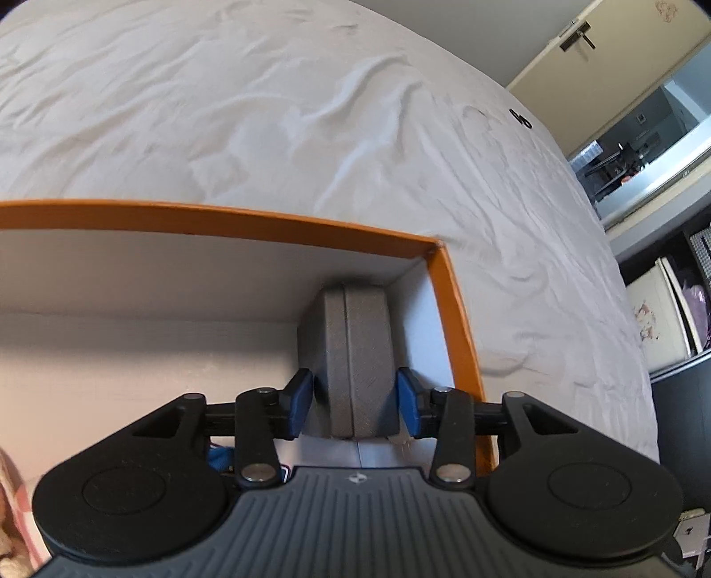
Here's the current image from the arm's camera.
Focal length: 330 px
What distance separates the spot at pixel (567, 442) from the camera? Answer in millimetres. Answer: Measured from the camera, the spot at pixel (567, 442) is 61 millimetres away.
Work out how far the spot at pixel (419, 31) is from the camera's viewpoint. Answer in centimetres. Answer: Seen from the camera, the spot at pixel (419, 31) lies at a depth of 130.7 centimetres.
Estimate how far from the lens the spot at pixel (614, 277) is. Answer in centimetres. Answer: Seen from the camera, the spot at pixel (614, 277) lies at a depth of 68.2 centimetres.
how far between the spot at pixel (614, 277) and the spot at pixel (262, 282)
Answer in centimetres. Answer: The actual distance between the spot at pixel (614, 277) and the spot at pixel (262, 282) is close to 90.5 centimetres.
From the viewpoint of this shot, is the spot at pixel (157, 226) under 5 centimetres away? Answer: No.
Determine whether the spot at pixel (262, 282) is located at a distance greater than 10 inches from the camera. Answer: No.
